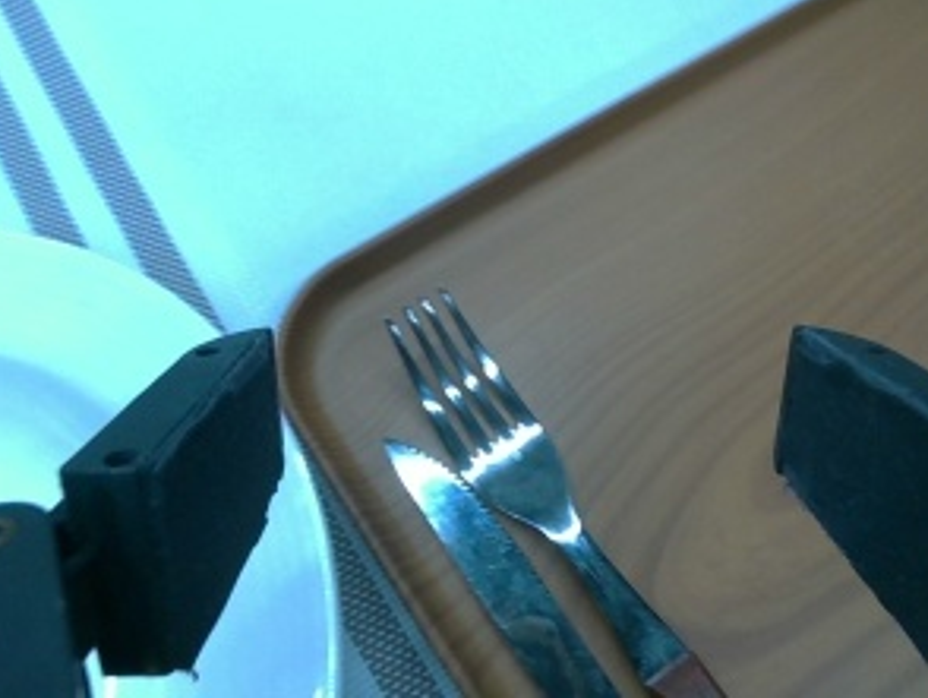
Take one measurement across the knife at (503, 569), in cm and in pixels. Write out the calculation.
True size: about 1.4 cm
Edges: (474, 589), (523, 556)
Size in pixels = sqrt((523 - 474)^2 + (589 - 556)^2) = 59 px
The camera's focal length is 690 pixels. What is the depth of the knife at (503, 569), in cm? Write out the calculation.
Distance from the camera = focal length * true size / size in pixels = 690 * 1.4 / 59 = 16.4 cm
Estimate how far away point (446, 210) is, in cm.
20.8
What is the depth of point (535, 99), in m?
0.24
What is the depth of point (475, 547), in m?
0.17
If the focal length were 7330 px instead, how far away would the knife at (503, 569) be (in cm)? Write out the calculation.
Distance from the camera = focal length * true size / size in pixels = 7330 * 1.4 / 59 = 173.9 cm
